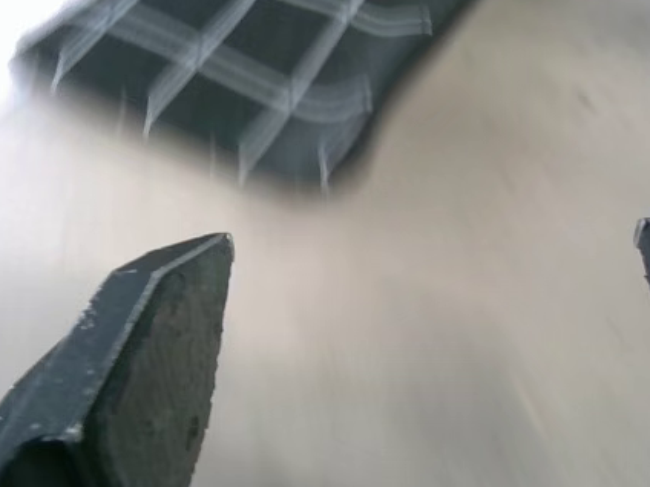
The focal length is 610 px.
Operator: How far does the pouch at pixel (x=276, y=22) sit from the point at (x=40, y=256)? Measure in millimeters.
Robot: Best guess: 100 millimeters.
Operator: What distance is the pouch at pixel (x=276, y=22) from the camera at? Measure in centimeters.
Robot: It's 19.2 centimeters away.
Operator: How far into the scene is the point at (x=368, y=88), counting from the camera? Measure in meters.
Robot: The point at (x=368, y=88) sits about 0.176 meters away.
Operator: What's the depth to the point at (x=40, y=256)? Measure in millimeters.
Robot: Roughly 150 millimeters from the viewpoint.
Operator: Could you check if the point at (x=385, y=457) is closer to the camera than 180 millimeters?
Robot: yes
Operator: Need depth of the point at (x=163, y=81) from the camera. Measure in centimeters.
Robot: 17.8 centimeters from the camera.
